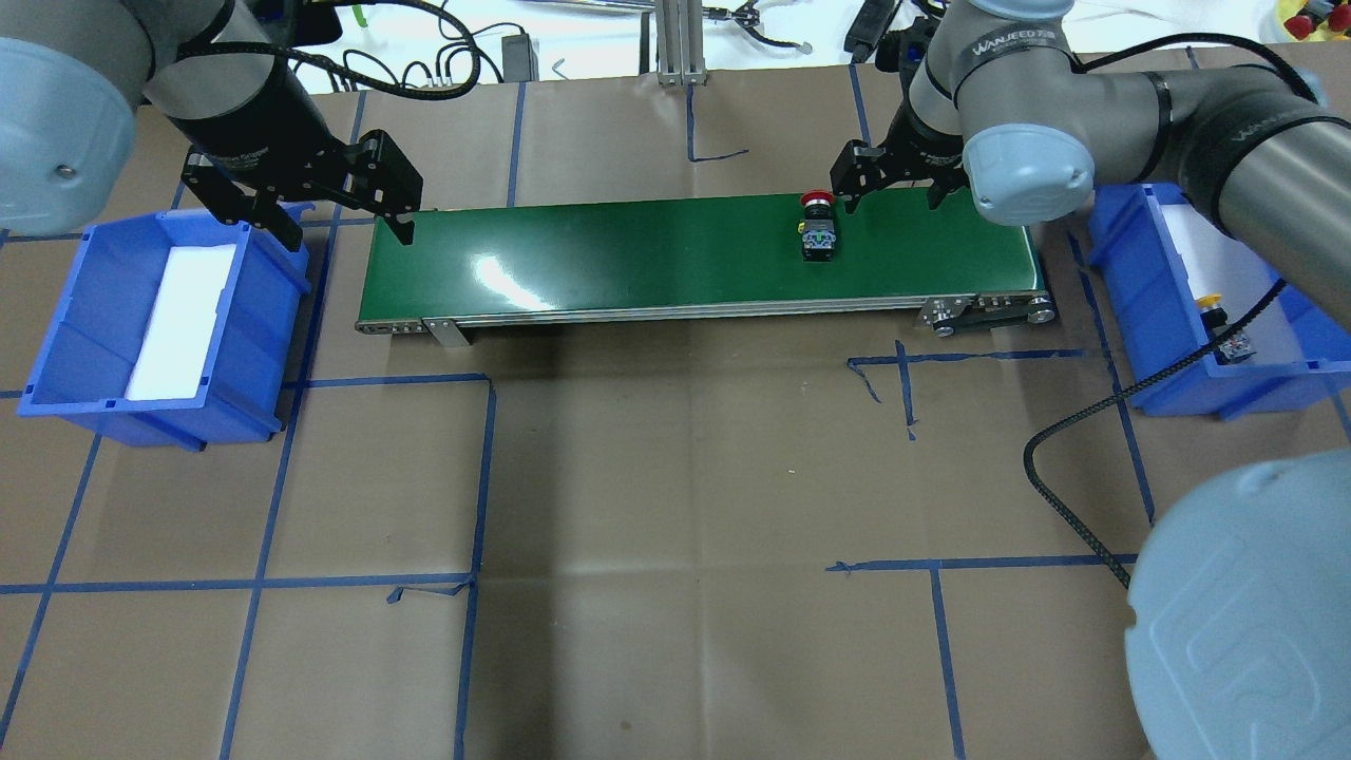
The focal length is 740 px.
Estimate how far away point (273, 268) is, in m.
0.887
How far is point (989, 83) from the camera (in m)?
0.499
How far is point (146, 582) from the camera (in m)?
0.816
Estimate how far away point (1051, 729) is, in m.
0.711
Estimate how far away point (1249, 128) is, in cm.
43.6
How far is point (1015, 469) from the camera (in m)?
0.822
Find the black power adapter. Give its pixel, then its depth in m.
(520, 60), 1.210 m
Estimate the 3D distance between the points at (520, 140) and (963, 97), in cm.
68.7
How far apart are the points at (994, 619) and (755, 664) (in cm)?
24.7
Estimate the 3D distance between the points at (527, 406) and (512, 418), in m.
0.022
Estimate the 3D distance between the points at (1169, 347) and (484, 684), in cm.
79.2
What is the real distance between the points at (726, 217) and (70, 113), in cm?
68.0
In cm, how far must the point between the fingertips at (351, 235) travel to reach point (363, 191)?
7.6
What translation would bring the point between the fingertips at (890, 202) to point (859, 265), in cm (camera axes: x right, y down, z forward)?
-1.9, 5.9, 5.9
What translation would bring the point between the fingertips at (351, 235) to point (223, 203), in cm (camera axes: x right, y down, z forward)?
-6.3, -1.1, -6.4
